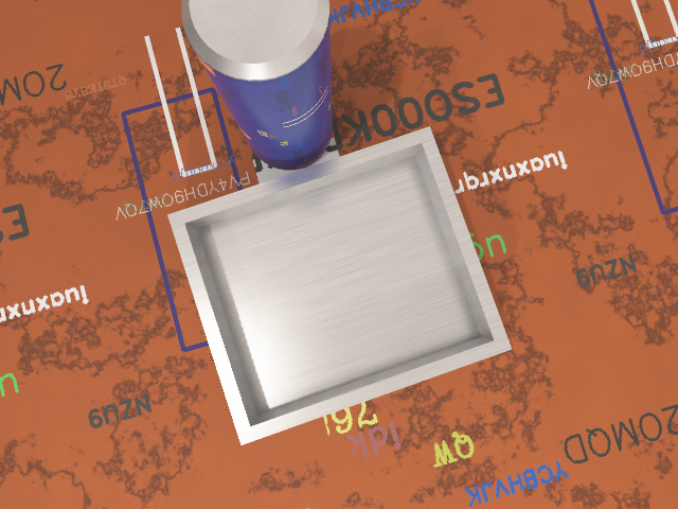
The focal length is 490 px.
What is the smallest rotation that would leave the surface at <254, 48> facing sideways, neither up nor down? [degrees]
90

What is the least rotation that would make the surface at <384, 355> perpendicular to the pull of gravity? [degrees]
0

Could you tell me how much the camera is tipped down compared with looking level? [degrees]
85

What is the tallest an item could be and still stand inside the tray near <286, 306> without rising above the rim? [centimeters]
2.3

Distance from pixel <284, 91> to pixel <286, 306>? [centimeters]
13.8

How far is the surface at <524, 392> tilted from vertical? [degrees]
90

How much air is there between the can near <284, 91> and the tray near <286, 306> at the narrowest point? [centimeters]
0.8

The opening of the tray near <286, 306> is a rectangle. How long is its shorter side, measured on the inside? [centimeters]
11.5

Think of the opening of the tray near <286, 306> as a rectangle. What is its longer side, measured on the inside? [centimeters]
13.9

